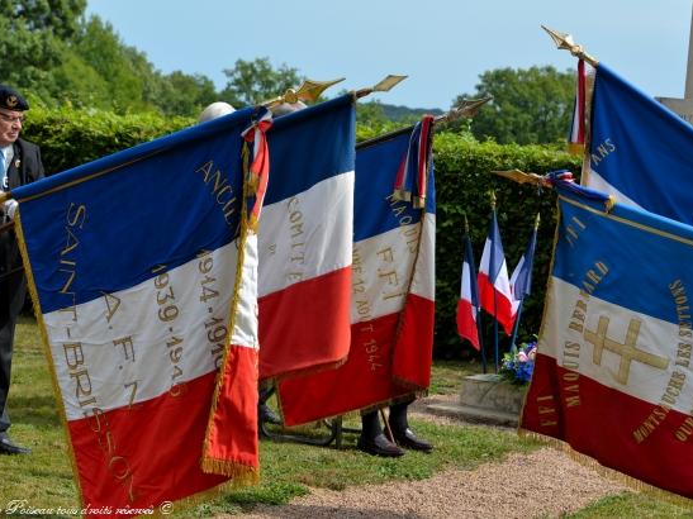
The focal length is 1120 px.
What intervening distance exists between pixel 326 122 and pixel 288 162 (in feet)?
0.95

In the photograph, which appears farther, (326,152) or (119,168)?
(326,152)

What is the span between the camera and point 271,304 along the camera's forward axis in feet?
19.3

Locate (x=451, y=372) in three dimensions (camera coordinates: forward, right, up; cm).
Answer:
(1080, 102, -110)

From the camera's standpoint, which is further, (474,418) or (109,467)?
(474,418)

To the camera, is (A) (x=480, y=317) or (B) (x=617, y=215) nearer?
(B) (x=617, y=215)

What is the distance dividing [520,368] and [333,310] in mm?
3071

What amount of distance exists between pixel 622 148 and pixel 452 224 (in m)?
5.66

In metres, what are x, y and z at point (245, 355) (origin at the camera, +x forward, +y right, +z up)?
(4.68, -0.42, -0.40)

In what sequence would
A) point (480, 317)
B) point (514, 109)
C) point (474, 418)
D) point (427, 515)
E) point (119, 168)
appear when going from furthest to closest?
point (514, 109) → point (480, 317) → point (474, 418) → point (427, 515) → point (119, 168)

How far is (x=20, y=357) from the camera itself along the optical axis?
10056 millimetres

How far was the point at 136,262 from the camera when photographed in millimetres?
4640

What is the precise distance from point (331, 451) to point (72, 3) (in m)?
49.1

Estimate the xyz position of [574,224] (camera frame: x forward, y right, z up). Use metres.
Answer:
(5.12, 1.05, 0.16)

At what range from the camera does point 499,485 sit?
6.38 metres

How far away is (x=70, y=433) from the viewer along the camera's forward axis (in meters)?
4.63

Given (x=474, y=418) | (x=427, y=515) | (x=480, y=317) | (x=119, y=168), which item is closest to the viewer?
(x=119, y=168)

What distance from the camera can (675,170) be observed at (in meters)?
5.78

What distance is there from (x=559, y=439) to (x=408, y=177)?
1944mm

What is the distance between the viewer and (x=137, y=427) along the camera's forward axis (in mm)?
4676

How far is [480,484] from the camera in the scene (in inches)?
251

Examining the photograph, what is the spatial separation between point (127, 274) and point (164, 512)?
1.01 metres

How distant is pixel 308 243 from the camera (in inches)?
229
